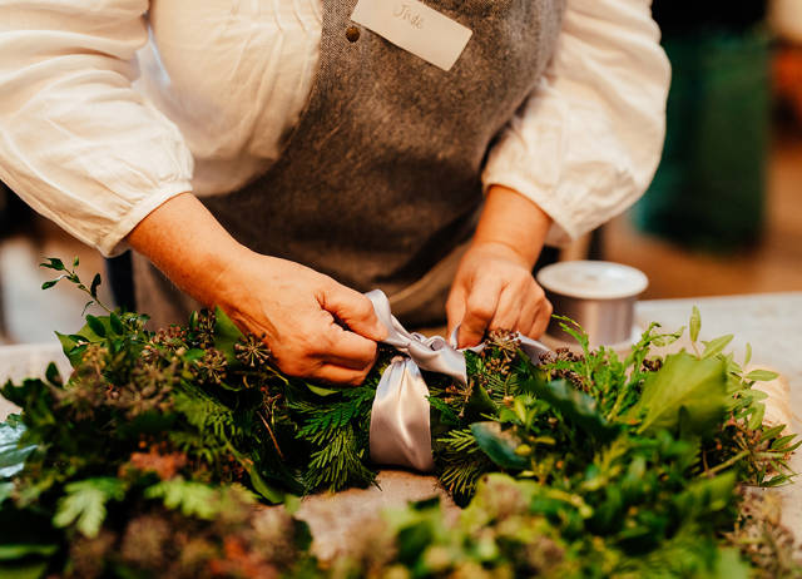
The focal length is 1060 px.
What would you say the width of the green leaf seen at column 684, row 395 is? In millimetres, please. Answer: 47
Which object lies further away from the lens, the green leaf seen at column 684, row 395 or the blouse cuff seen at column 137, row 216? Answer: blouse cuff
